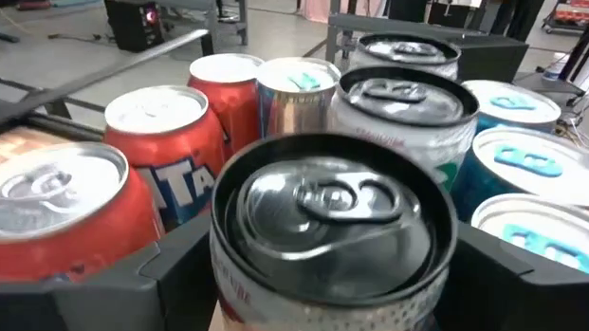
the spot at pixel (177, 210) or the silver can at (334, 237) nearer camera - The silver can at (334, 237).
the spot at pixel (184, 70) or the spot at pixel (508, 309) nearer camera - The spot at pixel (508, 309).
the spot at pixel (388, 248) or the spot at pixel (151, 38) nearer camera - The spot at pixel (388, 248).
the spot at pixel (263, 30) or the spot at pixel (287, 253) nearer camera - The spot at pixel (287, 253).
point-to-point distance the spot at pixel (184, 70)–the spot at pixel (177, 210) - 284.8 cm.
the spot at pixel (388, 248) distance from the silver can at (334, 237) - 1.2 cm.
